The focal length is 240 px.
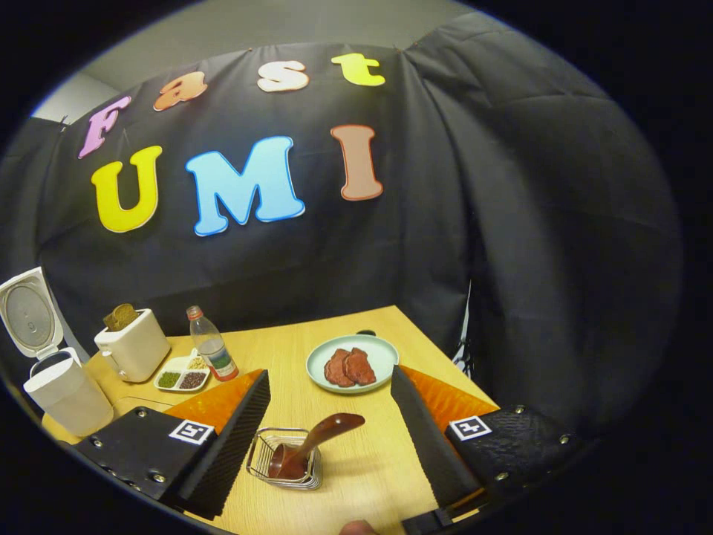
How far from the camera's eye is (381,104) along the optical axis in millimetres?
721

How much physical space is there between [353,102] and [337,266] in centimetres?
71.3

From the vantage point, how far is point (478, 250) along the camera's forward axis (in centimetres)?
69.6

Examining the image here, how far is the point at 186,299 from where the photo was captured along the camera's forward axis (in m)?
0.654

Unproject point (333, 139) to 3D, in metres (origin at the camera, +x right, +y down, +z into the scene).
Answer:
(-0.063, -0.496, 0.702)

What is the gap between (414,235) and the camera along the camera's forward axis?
2.714ft

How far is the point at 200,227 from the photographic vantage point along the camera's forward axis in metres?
0.631

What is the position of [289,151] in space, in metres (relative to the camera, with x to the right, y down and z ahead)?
(-0.206, -0.432, 0.667)

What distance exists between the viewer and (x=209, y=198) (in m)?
0.621

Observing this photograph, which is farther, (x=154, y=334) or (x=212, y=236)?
(x=212, y=236)

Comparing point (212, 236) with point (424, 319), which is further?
point (424, 319)

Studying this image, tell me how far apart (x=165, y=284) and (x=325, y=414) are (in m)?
0.701

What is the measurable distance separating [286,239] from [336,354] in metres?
0.431

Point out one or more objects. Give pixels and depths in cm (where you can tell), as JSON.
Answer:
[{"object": "wire chopstick holder", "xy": [263, 459]}, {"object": "brown wooden spoon", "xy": [316, 441]}, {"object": "wooden table", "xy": [371, 468]}, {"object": "white toaster", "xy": [133, 349], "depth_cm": 36.1}, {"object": "small bottle", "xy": [211, 352], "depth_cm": 38.2}, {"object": "cooker", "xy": [67, 397]}]

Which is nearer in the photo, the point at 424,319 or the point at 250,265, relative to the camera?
the point at 250,265

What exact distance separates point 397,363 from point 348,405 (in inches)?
5.42

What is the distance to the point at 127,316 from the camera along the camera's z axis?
0.416 meters

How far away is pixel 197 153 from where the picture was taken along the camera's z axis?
568 millimetres
